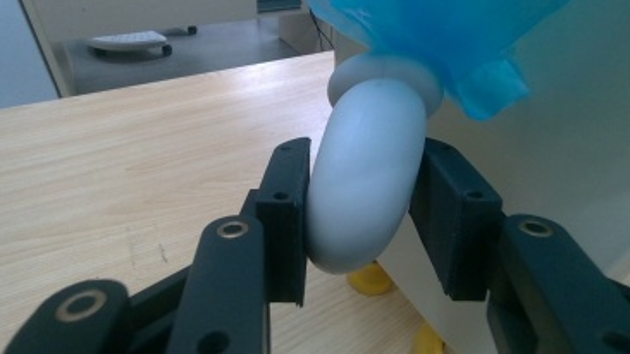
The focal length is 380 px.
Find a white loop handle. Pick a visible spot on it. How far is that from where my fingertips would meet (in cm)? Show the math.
Where the fingertips would meet: pixel (356, 172), depth: about 11.4 cm
White loop handle: pixel (364, 191), depth: about 7.8 cm
Forward = object depth - fingertip depth = 7.8 - 11.4 = -3.6 cm
Right of the fingertips: about -0.1 cm
Down from the fingertips: about 0.2 cm
Distance = sqrt(forward^2 + right^2 + down^2) = sqrt((-3.6)^2 + (-0.1)^2 + 0.2^2) = 3.6 cm
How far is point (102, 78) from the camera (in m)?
1.73
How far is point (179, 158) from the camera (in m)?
0.39
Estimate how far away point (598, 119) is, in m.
0.11
